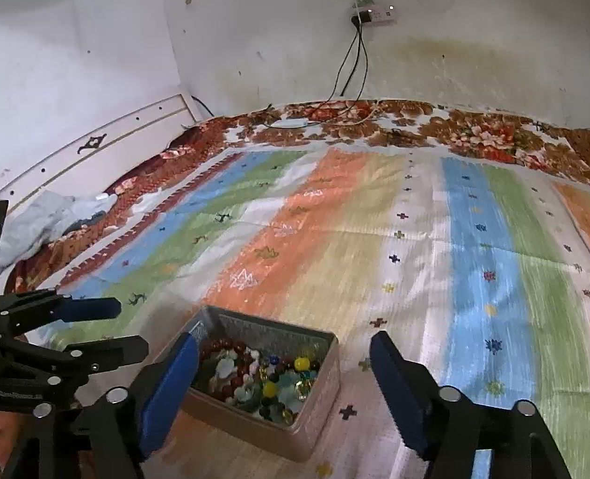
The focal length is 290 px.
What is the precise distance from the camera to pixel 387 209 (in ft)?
1.622

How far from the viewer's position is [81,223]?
65.8cm

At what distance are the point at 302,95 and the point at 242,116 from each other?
0.287 meters

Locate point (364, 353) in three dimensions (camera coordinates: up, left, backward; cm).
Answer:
(-11.4, -7.2, -26.9)

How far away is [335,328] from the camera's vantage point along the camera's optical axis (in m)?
0.306

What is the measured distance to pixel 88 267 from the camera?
0.486 meters

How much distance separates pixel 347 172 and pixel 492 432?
64.7 centimetres

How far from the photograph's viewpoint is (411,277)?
351 millimetres

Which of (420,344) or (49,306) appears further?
(420,344)

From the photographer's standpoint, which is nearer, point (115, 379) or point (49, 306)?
point (49, 306)

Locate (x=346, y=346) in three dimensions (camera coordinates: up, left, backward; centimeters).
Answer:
(-11.1, -5.5, -28.2)

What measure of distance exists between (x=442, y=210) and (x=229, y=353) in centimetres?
41.8

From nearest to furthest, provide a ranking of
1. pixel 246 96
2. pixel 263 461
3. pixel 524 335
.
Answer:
pixel 263 461
pixel 524 335
pixel 246 96

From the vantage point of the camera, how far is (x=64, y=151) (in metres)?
0.783

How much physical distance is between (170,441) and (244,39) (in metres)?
1.385

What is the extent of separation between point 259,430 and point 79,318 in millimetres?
163

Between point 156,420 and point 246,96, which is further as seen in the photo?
point 246,96

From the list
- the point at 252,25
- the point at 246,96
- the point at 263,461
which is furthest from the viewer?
the point at 246,96

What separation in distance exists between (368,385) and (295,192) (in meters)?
0.443

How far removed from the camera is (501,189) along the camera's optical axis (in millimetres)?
519

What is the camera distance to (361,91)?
102.9 centimetres

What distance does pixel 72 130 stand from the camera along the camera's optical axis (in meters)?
0.804

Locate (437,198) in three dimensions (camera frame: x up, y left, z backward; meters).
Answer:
(0.082, -0.271, -0.498)
